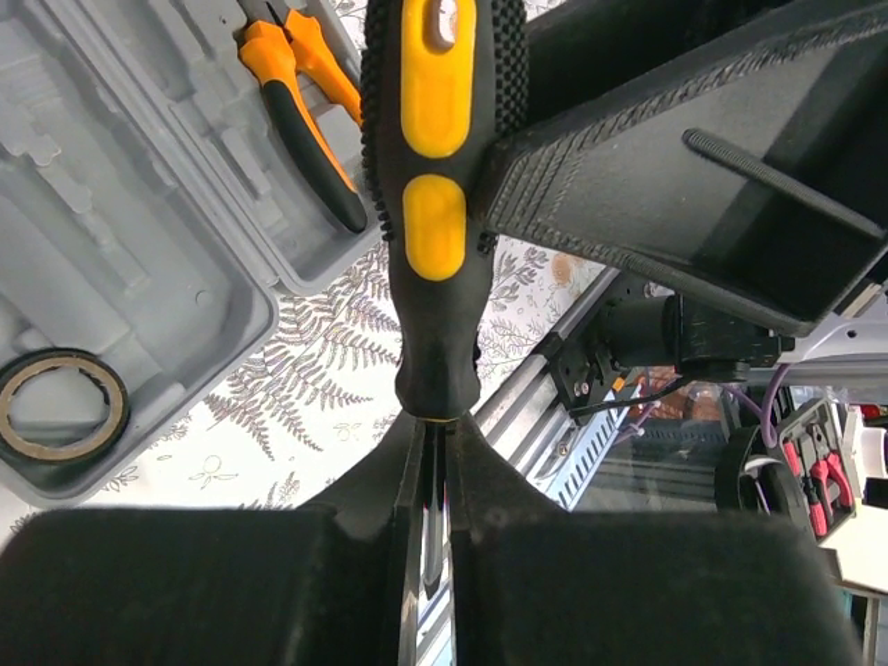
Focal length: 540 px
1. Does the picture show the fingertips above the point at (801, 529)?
yes
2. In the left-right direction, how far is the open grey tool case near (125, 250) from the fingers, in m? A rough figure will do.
0.13 meters to the left
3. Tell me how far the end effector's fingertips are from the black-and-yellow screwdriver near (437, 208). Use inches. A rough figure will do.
3 inches
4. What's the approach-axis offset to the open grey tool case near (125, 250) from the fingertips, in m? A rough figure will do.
0.09 meters
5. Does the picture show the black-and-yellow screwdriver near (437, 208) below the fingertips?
no
